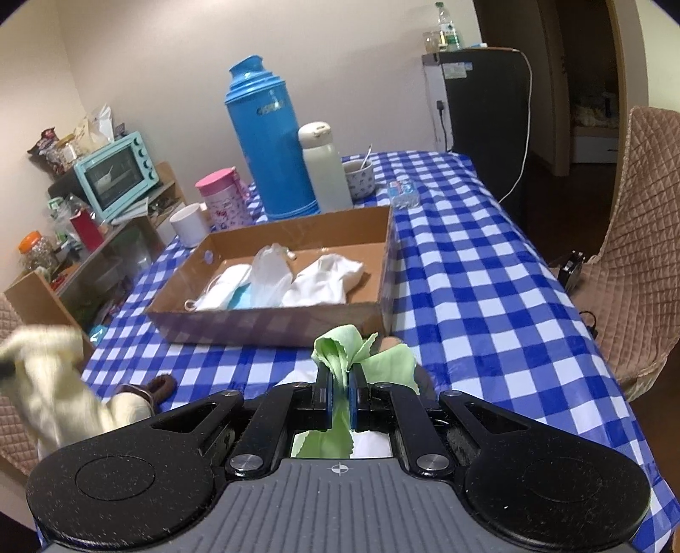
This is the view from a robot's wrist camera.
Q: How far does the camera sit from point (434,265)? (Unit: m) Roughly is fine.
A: Approximately 0.42 m
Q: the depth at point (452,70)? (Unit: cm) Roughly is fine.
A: Approximately 74 cm
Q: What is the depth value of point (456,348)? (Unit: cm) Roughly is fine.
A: Approximately 31 cm
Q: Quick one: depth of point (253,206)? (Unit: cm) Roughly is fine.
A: Approximately 78 cm
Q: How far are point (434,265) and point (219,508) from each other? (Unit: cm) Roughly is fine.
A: Approximately 41 cm
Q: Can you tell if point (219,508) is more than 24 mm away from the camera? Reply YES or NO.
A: YES
